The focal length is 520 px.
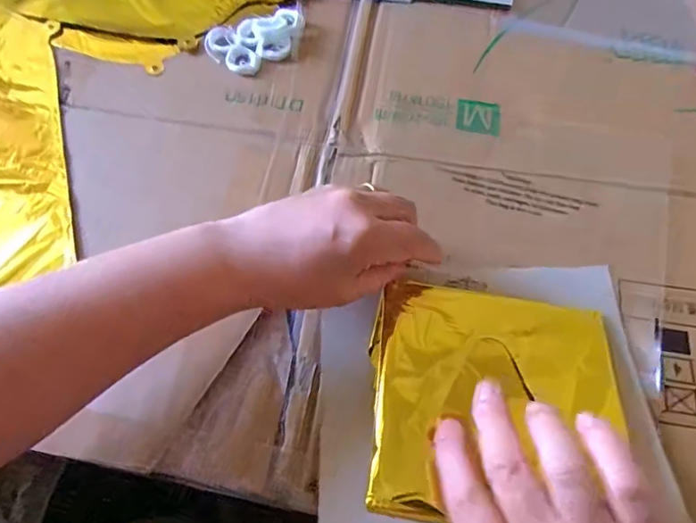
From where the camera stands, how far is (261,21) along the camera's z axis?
43.9cm

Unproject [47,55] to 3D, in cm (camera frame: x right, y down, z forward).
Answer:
(-25.9, -17.7, 43.6)

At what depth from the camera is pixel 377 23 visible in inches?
18.25

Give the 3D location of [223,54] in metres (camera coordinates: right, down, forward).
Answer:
(-0.107, -0.177, 0.437)

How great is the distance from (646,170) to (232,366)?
323mm

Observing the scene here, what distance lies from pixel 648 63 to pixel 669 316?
0.777 ft

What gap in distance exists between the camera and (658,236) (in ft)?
1.18

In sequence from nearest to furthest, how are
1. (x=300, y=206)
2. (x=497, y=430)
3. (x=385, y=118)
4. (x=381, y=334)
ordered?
(x=497, y=430) < (x=300, y=206) < (x=381, y=334) < (x=385, y=118)

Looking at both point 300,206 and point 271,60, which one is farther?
point 271,60

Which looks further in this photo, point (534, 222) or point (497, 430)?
point (534, 222)

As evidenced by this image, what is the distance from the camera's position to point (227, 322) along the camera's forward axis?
33.0cm

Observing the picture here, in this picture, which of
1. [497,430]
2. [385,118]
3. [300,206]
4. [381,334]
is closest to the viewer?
[497,430]

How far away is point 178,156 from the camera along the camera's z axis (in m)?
0.39

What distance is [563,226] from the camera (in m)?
0.37

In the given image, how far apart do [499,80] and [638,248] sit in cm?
17.2

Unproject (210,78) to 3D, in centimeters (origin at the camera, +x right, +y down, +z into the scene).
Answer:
(-11.7, -15.5, 43.2)

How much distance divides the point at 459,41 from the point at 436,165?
0.14 m

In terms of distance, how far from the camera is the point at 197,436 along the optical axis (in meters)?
0.31

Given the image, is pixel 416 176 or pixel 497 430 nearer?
pixel 497 430

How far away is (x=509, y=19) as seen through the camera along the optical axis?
466mm

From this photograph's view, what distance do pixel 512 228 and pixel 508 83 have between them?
0.14 metres

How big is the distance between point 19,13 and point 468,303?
0.47 meters

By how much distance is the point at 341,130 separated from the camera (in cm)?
40.4
